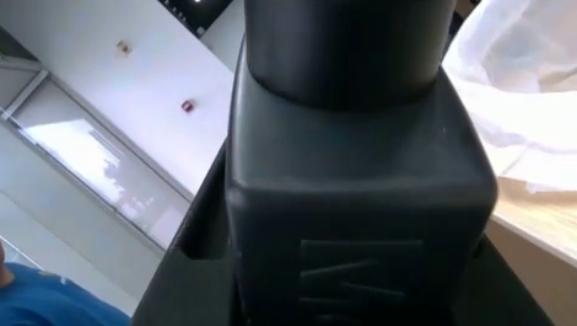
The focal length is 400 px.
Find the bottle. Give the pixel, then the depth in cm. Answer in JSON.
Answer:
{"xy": [352, 180], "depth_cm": 5.6}

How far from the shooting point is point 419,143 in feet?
0.20

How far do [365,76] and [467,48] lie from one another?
468 mm

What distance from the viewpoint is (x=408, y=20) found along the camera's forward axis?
5.7 cm

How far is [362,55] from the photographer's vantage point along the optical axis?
0.192 feet

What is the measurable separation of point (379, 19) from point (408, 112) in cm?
1.7

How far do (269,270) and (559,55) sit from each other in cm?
54.5

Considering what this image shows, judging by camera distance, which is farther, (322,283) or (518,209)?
(518,209)

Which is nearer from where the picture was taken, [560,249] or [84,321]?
[560,249]

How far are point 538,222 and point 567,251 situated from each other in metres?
0.04

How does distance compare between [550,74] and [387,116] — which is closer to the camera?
[387,116]

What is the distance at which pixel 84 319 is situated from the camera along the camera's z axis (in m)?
0.87

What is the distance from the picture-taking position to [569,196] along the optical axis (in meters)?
0.35

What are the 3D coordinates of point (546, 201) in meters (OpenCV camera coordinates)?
(0.234, 0.035, 0.362)

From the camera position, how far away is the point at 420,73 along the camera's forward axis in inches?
2.50

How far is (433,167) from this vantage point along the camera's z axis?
5.8 cm

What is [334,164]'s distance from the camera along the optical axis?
57mm

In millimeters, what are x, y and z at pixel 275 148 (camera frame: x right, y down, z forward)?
(-2, -2, 59)
